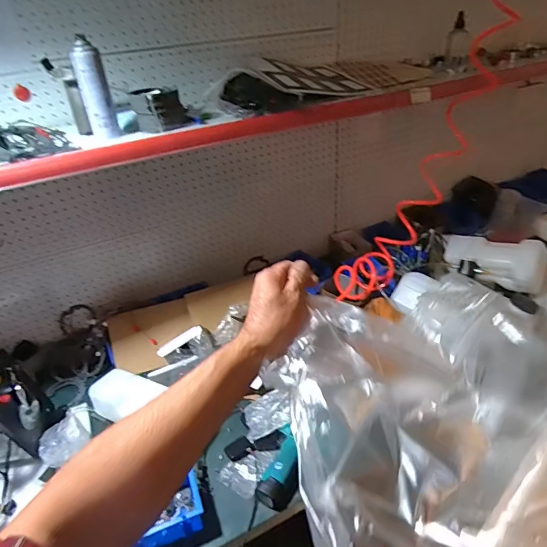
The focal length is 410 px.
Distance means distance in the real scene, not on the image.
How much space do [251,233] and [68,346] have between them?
0.659 meters

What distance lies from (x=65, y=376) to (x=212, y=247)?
567 millimetres

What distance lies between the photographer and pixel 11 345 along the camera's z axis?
1114 mm

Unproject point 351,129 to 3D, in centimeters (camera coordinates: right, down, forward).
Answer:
(26.2, -48.5, 137.3)

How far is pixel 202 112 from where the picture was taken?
3.297ft

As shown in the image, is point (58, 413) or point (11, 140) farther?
point (58, 413)

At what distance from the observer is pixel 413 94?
1.074 meters

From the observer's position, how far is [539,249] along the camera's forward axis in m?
1.124

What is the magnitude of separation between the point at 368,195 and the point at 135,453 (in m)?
1.417

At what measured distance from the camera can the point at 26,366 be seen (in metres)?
1.073

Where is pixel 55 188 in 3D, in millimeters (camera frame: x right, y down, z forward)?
(-557, -217, 1045)

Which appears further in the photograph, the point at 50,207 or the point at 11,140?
the point at 50,207

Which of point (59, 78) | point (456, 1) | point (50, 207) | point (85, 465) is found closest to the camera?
point (85, 465)

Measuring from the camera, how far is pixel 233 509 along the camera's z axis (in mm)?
822

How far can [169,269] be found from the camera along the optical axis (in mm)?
1292

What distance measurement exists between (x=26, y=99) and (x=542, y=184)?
6.710 ft

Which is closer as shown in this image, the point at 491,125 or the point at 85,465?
the point at 85,465

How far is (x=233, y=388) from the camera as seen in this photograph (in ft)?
1.321

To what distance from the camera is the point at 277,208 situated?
4.641ft

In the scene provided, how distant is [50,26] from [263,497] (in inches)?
44.59

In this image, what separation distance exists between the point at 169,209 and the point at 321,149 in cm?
55.4

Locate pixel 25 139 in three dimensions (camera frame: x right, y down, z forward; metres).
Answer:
(-0.489, -0.265, 0.805)

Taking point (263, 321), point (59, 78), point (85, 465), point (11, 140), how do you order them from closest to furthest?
point (85, 465), point (263, 321), point (11, 140), point (59, 78)
